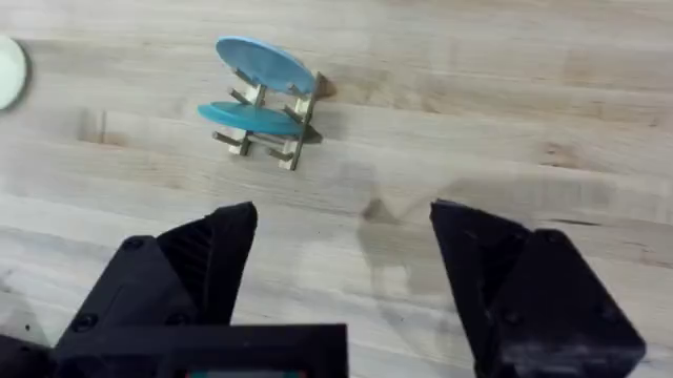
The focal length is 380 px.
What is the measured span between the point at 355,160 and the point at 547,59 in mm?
243

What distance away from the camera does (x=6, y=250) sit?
1.802ft

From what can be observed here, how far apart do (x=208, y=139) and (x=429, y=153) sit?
282mm

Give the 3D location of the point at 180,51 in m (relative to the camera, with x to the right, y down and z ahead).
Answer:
(-0.216, -0.178, 0.517)

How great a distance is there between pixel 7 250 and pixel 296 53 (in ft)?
1.633

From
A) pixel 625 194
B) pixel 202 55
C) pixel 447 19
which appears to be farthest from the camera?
pixel 202 55

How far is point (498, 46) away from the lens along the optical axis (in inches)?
17.35

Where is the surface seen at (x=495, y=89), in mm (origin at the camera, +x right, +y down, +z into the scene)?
(176, -107, 439)

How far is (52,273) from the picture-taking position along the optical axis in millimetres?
533

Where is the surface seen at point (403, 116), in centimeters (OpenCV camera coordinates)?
(7.4, -8.0, 45.7)

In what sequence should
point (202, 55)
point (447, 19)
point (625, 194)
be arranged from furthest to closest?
1. point (202, 55)
2. point (447, 19)
3. point (625, 194)

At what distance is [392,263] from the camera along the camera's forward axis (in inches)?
17.67

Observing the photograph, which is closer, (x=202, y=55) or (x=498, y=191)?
(x=498, y=191)

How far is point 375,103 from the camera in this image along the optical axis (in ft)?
1.521

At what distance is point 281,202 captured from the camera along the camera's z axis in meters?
0.479

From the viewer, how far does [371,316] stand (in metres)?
0.450

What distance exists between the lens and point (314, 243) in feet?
1.534

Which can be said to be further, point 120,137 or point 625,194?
point 120,137

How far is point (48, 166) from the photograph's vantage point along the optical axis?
0.545 meters

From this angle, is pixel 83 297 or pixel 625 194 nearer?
pixel 625 194

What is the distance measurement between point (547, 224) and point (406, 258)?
158mm

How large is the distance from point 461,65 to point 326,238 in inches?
10.18

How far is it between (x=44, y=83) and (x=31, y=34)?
0.265 ft
